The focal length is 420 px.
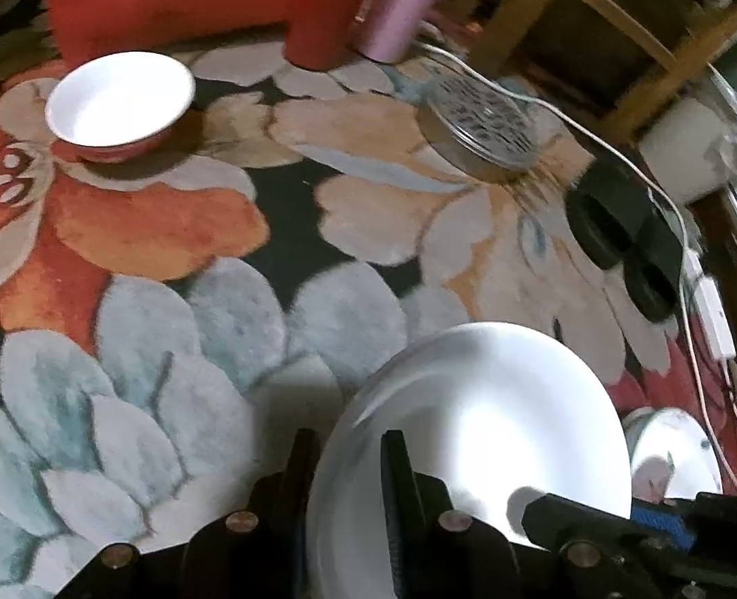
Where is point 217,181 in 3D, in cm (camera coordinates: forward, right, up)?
(28.7, -10.9, 8.8)

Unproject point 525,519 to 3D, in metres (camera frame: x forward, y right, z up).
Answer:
(0.128, 0.057, -0.077)

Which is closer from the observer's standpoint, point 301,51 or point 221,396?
point 221,396

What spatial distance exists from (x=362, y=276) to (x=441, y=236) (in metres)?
0.09

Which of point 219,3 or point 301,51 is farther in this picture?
point 301,51

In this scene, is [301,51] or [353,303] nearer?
[353,303]

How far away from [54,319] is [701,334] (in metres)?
0.75

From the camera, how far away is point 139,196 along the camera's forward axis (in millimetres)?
258

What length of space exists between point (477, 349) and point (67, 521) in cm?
22.6

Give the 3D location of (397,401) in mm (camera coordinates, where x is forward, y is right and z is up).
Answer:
(128, 9, -32)

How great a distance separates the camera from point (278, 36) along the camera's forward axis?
393mm

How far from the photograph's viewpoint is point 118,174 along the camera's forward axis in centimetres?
25.8

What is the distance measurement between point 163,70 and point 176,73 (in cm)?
1.4

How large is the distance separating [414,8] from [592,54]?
1.691 feet

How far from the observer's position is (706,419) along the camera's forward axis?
0.41m

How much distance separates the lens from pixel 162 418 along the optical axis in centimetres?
20.9

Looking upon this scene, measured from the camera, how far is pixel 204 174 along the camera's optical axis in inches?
11.23

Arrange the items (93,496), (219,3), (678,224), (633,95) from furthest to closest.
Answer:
(678,224), (633,95), (219,3), (93,496)

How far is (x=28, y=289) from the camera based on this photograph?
203 mm

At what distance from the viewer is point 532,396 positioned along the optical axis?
13.1cm

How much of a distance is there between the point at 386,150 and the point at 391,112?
0.06 meters

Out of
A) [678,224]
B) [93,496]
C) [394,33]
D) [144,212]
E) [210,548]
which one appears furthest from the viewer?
[678,224]

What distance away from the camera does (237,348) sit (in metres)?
0.24
